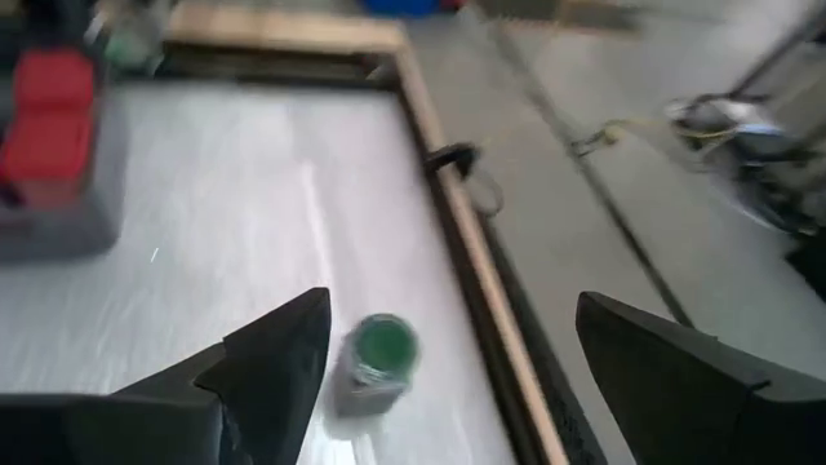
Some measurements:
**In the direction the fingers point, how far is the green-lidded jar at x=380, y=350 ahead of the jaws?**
Approx. 12.9cm.

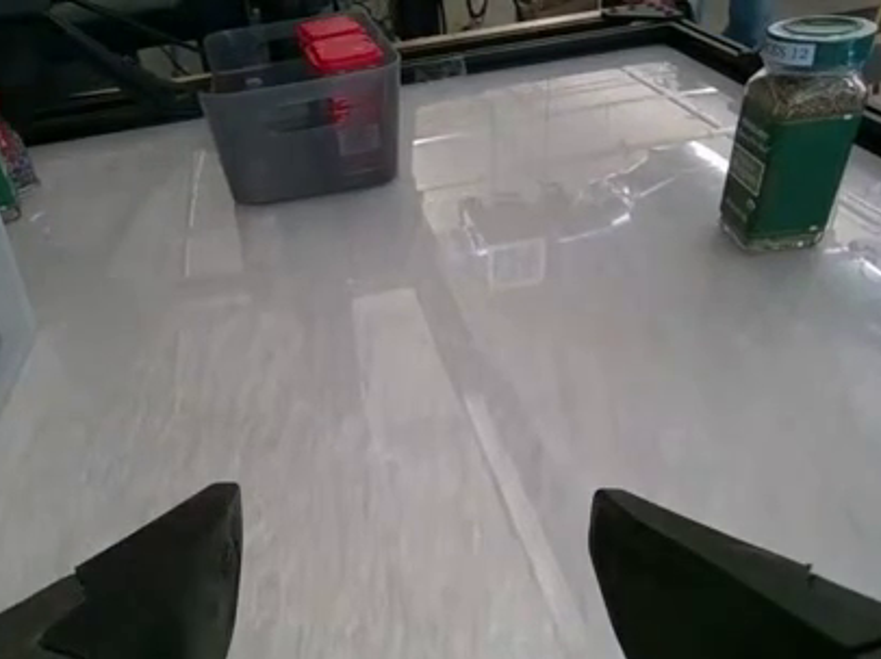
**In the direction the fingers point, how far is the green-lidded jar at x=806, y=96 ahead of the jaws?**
Approx. 27.6cm.

